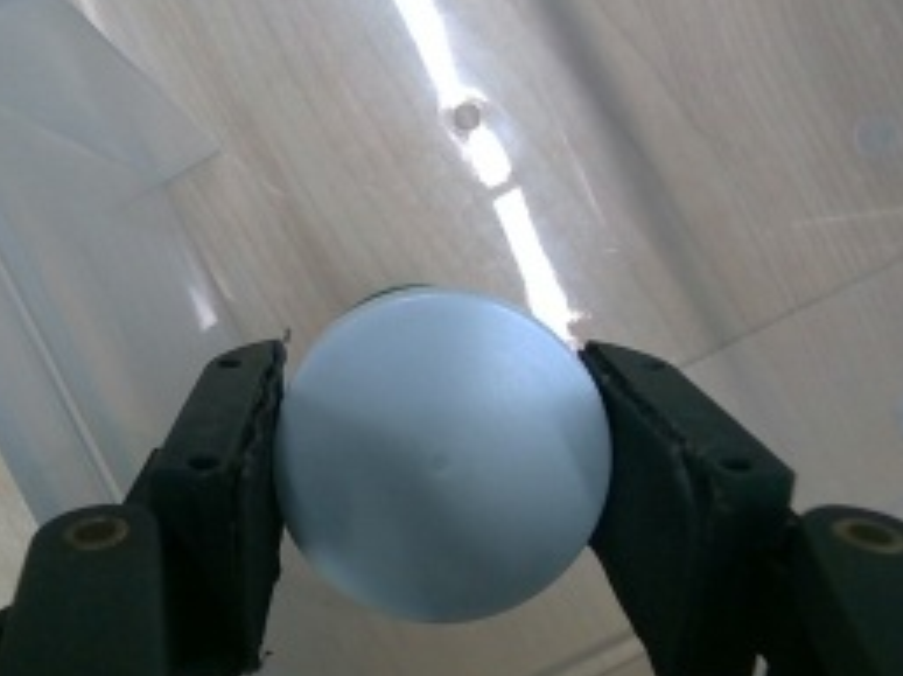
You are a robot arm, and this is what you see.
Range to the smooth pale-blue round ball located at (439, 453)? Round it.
The depth is 3 in.
